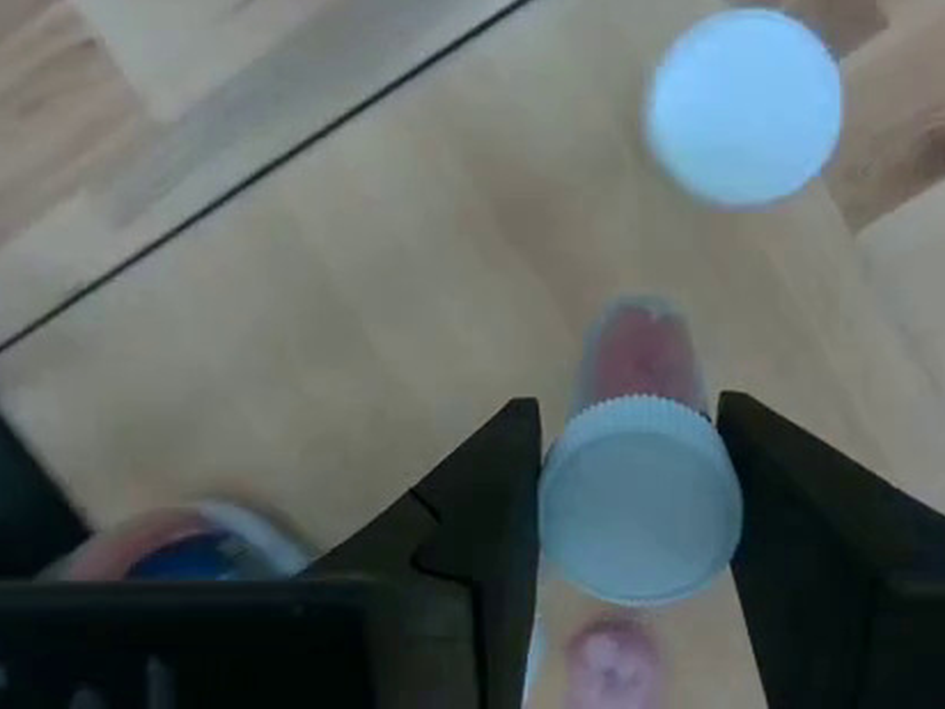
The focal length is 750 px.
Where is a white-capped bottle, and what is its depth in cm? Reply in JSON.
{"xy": [744, 102], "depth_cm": 10.1}
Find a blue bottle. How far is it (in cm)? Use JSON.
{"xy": [189, 540], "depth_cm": 17.1}
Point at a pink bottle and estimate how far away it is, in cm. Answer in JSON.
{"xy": [636, 352], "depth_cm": 11.9}
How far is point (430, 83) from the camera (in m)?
0.163
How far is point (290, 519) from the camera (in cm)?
18.8
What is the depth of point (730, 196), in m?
0.103
